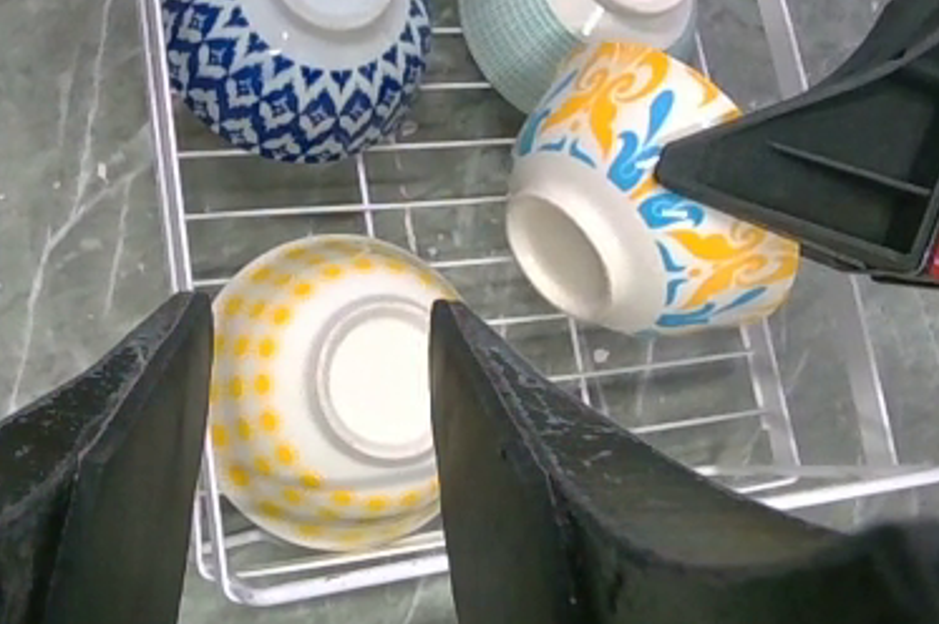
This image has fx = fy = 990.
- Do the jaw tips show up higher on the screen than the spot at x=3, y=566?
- yes
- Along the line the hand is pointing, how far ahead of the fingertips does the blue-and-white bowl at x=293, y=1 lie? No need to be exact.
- 8 inches
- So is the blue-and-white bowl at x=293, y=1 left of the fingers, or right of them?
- left
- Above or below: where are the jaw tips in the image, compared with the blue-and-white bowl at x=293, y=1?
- below
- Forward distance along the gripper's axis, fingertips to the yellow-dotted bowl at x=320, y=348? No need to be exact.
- 4 inches
